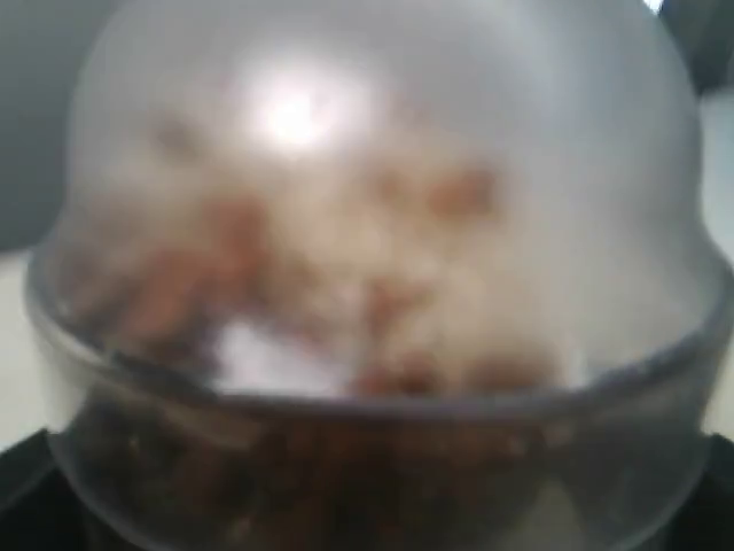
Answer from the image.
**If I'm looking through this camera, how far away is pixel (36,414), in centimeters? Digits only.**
40.0

